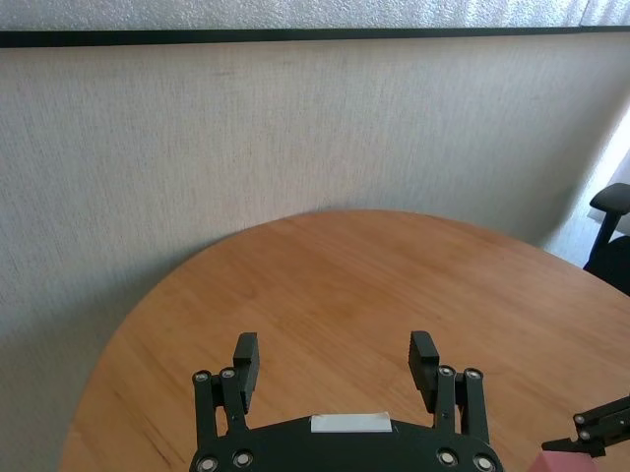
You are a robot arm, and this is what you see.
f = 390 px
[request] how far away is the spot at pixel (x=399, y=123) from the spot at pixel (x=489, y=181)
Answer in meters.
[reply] Roughly 0.357 meters.
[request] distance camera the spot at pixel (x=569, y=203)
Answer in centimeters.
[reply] 118.7 centimeters or so.
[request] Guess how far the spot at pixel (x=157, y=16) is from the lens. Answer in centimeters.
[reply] 33.8 centimeters from the camera.
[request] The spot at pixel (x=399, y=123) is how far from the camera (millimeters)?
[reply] Around 600 millimeters.
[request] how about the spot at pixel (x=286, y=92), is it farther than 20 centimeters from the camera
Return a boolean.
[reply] true
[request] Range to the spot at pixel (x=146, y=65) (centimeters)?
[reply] 36.9 centimeters or so.
